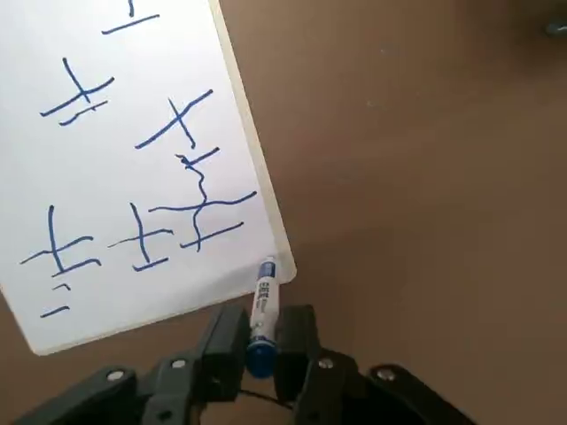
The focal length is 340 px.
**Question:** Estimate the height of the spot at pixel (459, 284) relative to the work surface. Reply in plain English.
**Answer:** Its height is 0.0 centimeters.

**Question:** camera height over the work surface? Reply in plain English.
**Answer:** It's 26.8 centimeters up.

